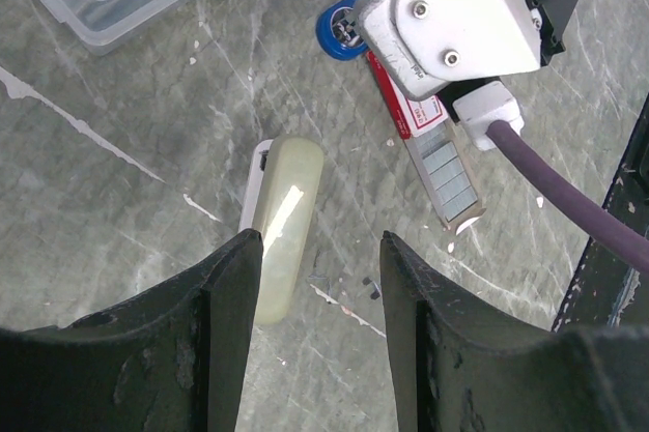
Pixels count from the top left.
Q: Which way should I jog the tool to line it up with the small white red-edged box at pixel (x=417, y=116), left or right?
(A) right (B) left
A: (A) right
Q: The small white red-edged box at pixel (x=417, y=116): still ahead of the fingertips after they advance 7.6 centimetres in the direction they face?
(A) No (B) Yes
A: (B) Yes
